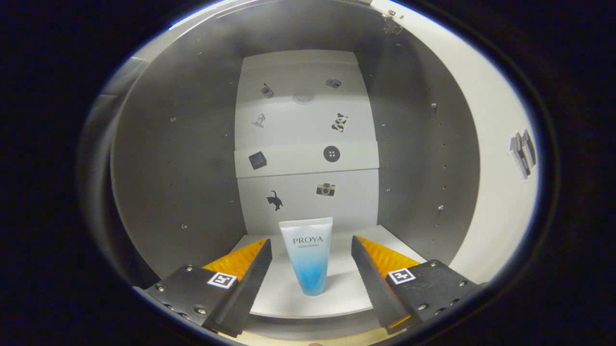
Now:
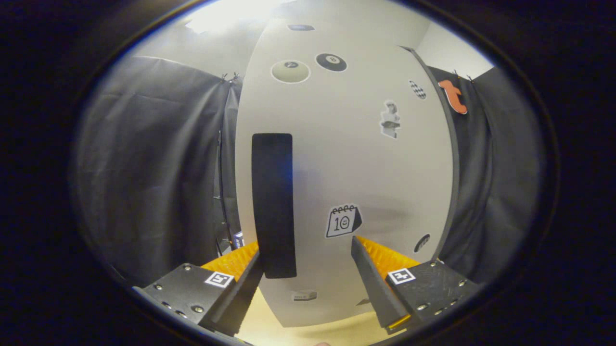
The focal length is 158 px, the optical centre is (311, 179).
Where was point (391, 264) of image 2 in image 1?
on the gripper
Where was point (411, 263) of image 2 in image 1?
on the gripper
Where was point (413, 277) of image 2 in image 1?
on the gripper
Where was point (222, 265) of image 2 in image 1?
on the gripper
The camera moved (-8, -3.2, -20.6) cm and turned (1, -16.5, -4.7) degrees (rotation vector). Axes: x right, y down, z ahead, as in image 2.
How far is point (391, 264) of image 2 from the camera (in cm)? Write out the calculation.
In image 1: it moves with the camera, so can't triangulate
Estimated depth ≈ 8.8 cm
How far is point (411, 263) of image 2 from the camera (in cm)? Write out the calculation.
In image 1: it moves with the camera, so can't triangulate
Estimated depth ≈ 8.1 cm
